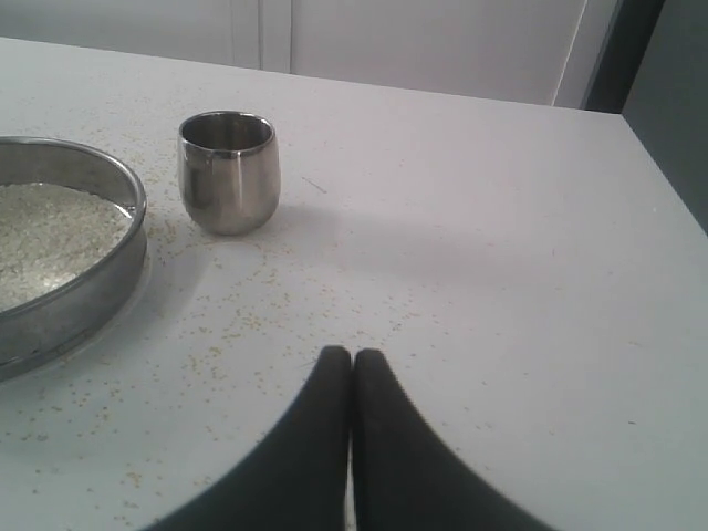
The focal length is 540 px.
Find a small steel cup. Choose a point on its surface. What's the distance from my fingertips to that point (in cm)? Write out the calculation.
Where the fingertips would meet: pixel (350, 388), depth ≈ 12.0 cm
Small steel cup: pixel (229, 168), depth ≈ 36.8 cm
Ahead = object depth - fingertip depth = 36.8 - 12.0 = 24.8 cm
Right of the fingertips ≈ -8.2 cm
Down from the fingertips ≈ -8.2 cm
Total distance = √(ahead² + right² + down²) = √(24.8² + (-8.2)² + (-8.2)²) = 27.4 cm
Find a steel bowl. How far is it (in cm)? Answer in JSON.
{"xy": [45, 326], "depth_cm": 29.0}
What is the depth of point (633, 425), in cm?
30.5
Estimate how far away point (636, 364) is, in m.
0.342
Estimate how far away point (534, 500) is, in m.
0.266
